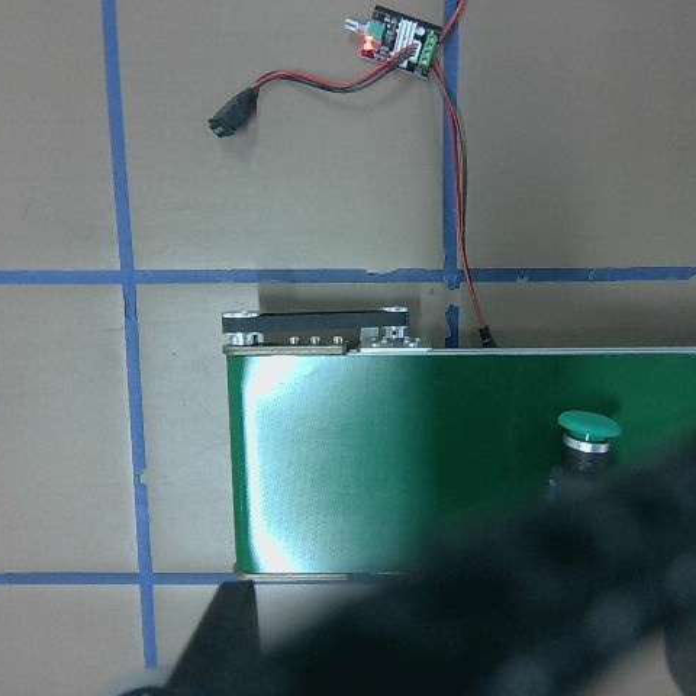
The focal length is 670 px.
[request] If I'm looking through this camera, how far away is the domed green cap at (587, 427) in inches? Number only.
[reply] 16.6
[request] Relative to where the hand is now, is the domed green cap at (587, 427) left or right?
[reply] right
